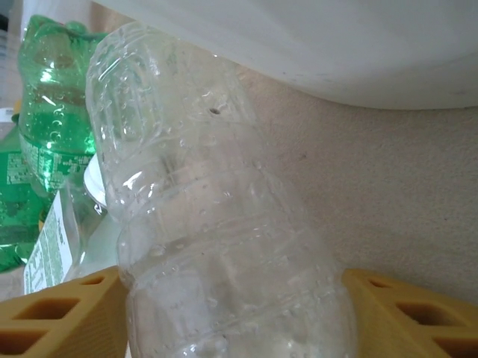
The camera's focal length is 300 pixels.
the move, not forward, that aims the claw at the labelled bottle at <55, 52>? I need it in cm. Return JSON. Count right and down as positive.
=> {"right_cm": -10, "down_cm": -6}
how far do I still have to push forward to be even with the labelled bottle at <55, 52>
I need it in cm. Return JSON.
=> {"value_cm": 11}
